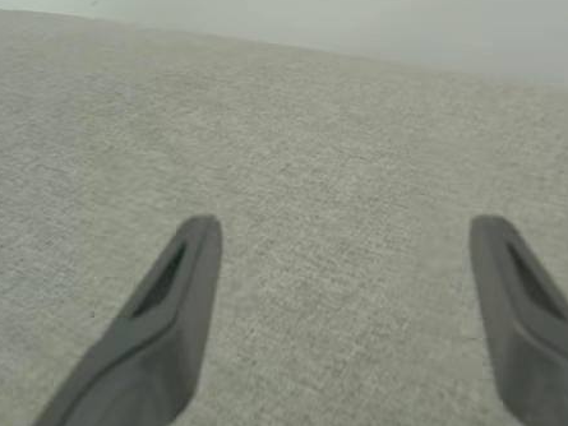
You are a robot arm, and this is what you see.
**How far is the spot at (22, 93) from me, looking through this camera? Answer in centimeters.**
Close to 33 centimeters.

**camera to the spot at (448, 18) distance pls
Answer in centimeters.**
Roughly 51 centimeters.

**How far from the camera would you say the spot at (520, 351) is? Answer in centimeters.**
It's roughly 8 centimeters from the lens.

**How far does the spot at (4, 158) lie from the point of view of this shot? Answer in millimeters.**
Maybe 267 millimeters.

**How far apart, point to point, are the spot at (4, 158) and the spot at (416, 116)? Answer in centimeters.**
Somewhere around 18 centimeters.

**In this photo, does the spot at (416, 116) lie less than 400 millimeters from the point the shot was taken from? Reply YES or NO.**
YES

